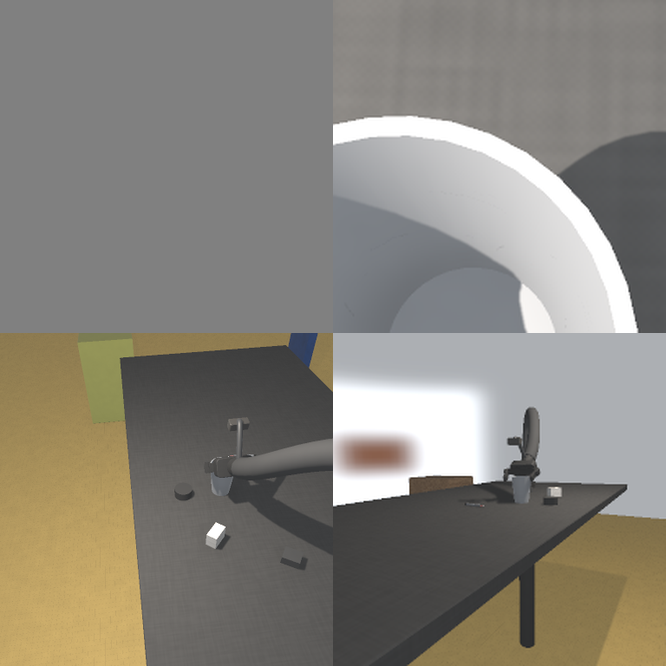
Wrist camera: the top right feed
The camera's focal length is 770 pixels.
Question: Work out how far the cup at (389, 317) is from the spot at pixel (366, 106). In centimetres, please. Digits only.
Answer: 5.9

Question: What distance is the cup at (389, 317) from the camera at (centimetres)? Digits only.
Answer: 19.4

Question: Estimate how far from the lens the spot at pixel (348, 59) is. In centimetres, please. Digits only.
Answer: 22.0

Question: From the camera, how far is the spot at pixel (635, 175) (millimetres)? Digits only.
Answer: 204

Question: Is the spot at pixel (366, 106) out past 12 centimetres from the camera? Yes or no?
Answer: Yes.

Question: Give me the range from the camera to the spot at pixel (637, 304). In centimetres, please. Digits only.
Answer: 19.7

